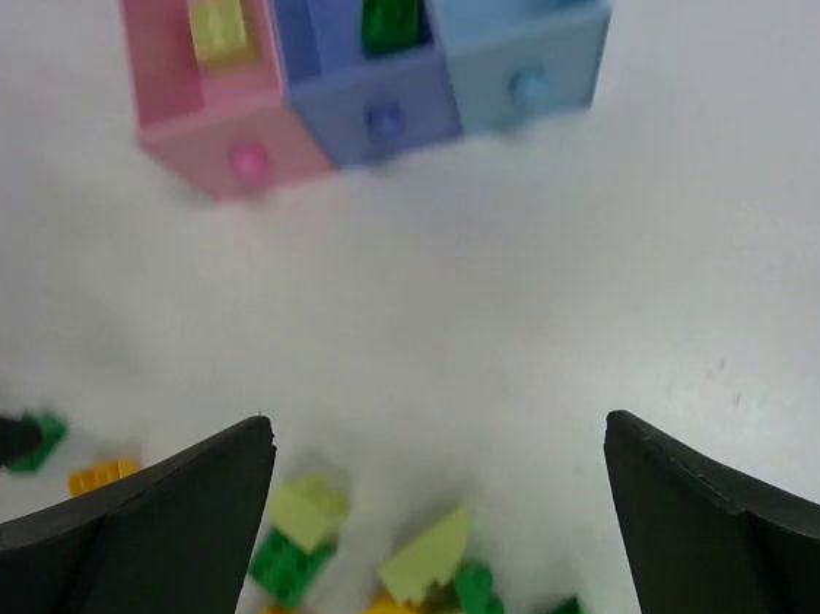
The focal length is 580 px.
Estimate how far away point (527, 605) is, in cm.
28.3
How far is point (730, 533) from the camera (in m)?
0.080
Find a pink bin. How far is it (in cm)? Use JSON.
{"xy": [226, 131], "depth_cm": 26.8}
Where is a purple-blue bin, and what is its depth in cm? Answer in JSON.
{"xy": [369, 110], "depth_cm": 27.8}
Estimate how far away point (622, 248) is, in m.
0.302
